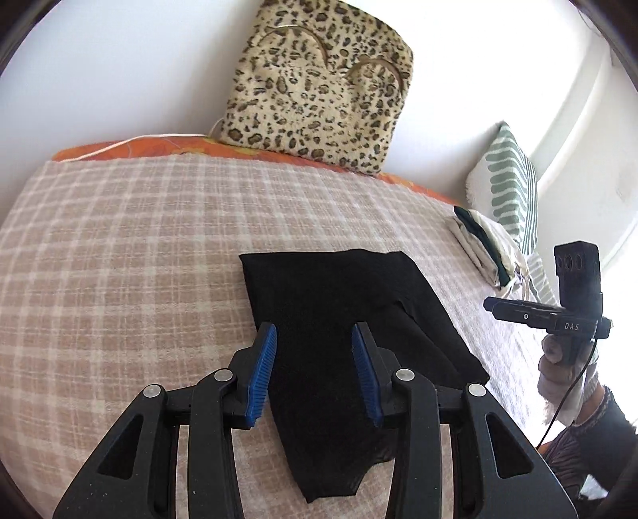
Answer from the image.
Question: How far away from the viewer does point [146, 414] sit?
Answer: 51 mm.

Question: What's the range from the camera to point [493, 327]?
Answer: 292 mm.

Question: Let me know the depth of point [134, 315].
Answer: 137 mm.

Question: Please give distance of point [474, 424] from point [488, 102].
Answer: 873 mm.

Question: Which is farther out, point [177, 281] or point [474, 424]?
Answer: Point [177, 281].

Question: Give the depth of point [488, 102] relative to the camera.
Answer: 499 mm.

